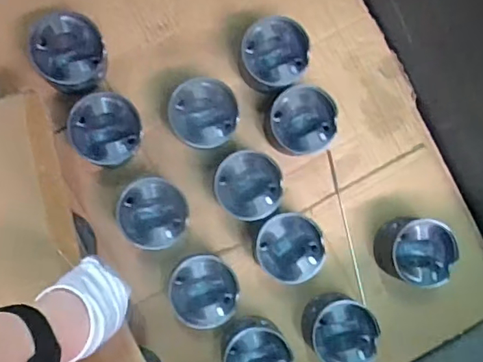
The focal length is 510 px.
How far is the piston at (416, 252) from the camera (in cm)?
70.7
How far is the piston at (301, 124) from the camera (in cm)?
69.1
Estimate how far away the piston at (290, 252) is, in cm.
69.6
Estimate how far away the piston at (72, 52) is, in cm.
66.0
